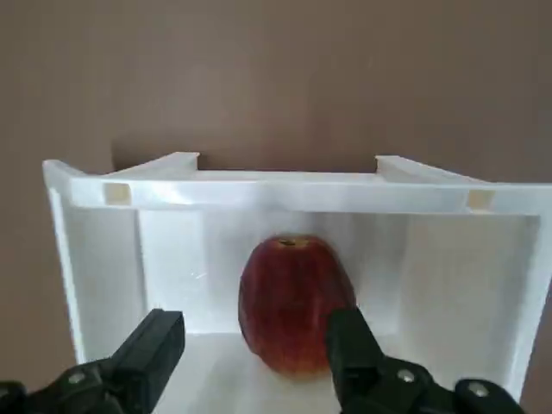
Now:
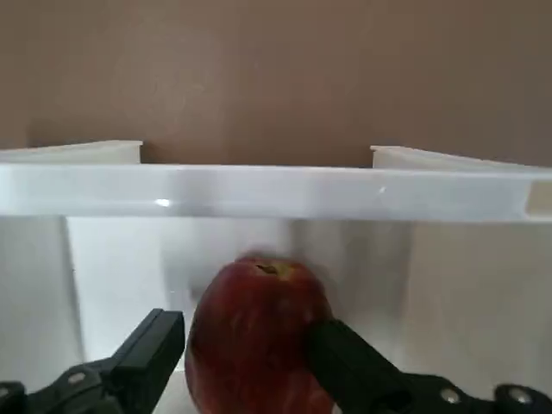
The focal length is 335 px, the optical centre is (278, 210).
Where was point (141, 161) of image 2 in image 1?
[198, 168]
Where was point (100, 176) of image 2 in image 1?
[216, 186]
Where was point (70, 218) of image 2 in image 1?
[141, 211]
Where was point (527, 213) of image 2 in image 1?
[471, 209]
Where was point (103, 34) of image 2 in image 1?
[171, 68]
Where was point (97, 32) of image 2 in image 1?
[167, 67]
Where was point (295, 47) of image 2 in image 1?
[318, 77]
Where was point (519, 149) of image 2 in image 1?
[494, 156]
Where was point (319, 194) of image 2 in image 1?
[343, 197]
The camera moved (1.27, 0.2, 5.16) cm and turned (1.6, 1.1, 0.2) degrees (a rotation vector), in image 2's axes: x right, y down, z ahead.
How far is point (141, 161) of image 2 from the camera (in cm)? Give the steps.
In image 1: (198, 168)
Lens distortion: small
Without the rotation = (198, 168) rotated by (-1.6, -1.1, -0.2) degrees = (191, 178)
Disparity in x = 191 − 141 = 50 px
Pixels from centre = 191 − 278 = -87 px
Depth = (focal length × move right − pixels from centre × move ahead) ÷ disparity = (335 × 1.27 − (-87) × 5.16) ÷ 50 = (425.45 − (-448.92)) ÷ 50 = 874.37 ÷ 50 = 17.5 cm
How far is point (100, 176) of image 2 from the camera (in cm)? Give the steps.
In image 1: (216, 186)
Lens distortion: small
Without the rotation = (216, 186) rotated by (-1.6, -1.1, -0.2) degrees = (209, 196)
Disparity in x = 209 − 100 = 109 px
Pixels from centre = 209 − 278 = -69 px
Depth = (focal length × move right − pixels from centre × move ahead) ÷ disparity = (335 × 1.27 − (-69) × 5.16) ÷ 109 = (425.45 − (-356.04)) ÷ 109 = 781.49 ÷ 109 = 7.2 cm
